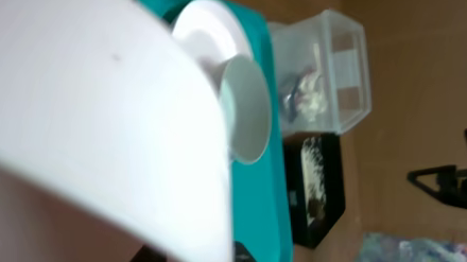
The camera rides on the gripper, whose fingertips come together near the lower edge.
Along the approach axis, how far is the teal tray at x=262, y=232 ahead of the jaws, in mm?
323
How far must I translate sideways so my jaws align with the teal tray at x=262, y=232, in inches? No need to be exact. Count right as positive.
4
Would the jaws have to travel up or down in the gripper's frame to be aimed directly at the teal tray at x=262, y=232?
down
